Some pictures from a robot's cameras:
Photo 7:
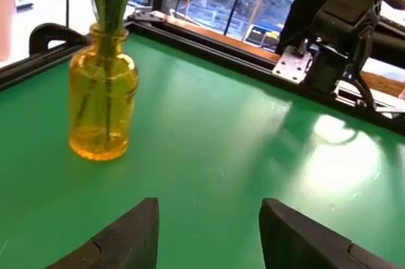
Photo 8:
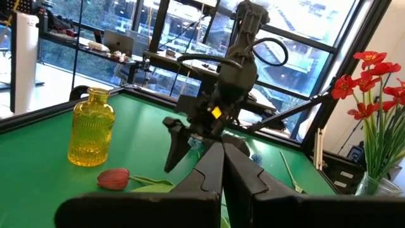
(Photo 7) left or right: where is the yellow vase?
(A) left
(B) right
A
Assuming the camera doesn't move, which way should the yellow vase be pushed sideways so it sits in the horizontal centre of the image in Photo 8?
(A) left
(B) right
B
